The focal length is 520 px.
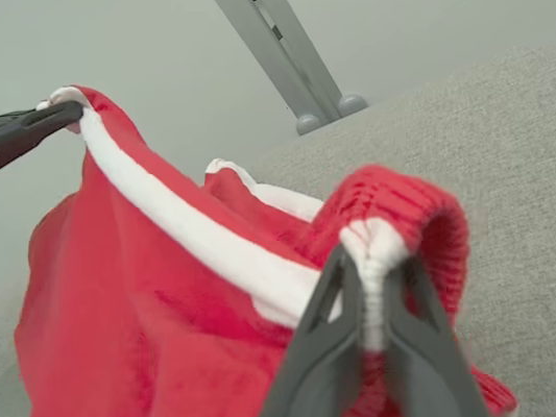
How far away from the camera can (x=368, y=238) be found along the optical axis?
92 mm

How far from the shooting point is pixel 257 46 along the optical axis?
0.68 m

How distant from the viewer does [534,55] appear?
285 mm

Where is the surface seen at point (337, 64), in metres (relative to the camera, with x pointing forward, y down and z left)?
(0.675, -0.189, -0.079)

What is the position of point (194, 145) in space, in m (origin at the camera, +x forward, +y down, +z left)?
(0.800, -0.093, 0.121)

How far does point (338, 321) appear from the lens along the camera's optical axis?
8.0 centimetres

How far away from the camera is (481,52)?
62.3 cm

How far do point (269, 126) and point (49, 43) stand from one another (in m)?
0.31

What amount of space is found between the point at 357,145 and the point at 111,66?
52.7 cm

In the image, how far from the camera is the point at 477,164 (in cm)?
23.1

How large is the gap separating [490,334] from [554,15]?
0.56 m

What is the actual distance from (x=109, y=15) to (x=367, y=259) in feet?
2.27

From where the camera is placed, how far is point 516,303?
16.4cm

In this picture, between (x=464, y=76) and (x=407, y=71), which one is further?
(x=407, y=71)

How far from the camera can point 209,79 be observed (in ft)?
2.38

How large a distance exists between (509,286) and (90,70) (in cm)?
70.3

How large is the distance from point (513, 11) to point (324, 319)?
62.3 cm

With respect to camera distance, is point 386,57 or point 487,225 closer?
point 487,225

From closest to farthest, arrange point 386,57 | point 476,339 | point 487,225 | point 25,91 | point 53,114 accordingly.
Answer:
point 476,339 → point 487,225 → point 53,114 → point 386,57 → point 25,91

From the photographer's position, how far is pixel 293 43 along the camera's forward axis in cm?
67.0

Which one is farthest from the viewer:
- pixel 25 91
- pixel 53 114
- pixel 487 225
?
pixel 25 91

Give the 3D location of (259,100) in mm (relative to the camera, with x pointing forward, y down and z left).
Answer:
(731, -149, 23)

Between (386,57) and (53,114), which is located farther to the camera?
(386,57)
